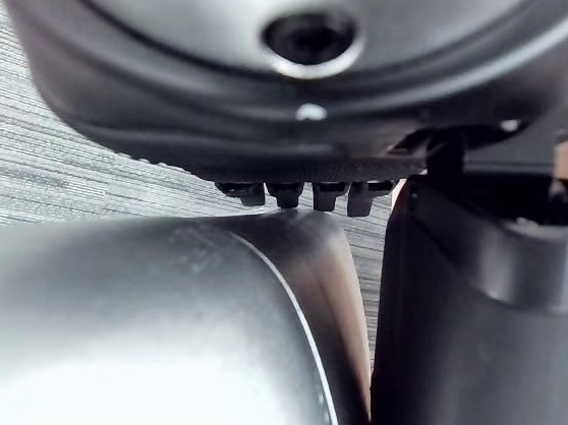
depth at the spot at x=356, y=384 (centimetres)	7.0
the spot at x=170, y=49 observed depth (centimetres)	4.5
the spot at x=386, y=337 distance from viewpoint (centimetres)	5.8
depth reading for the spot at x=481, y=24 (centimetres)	3.8
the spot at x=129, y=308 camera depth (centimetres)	5.1
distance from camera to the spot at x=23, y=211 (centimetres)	43.4
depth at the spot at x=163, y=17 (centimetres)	4.2
